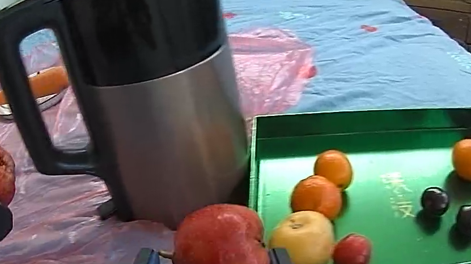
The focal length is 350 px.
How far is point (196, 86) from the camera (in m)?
0.252
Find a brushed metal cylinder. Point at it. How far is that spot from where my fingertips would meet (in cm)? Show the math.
Where the fingertips would meet: at (214, 263), depth ~ 12.9 cm
Brushed metal cylinder: at (176, 135), depth ~ 26.7 cm
Ahead = object depth - fingertip depth = 26.7 - 12.9 = 13.8 cm
Right of the fingertips ~ -2.8 cm
Down from the fingertips ~ -6.1 cm
Straight-line distance = sqrt(ahead**2 + right**2 + down**2) = sqrt(13.8**2 + (-2.8)**2 + (-6.1)**2) = 15.3 cm
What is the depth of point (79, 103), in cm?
27.3
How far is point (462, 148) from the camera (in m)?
0.292
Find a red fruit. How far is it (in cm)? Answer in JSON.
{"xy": [220, 260], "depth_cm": 10.5}
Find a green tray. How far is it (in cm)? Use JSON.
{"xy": [399, 151], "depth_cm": 35.4}
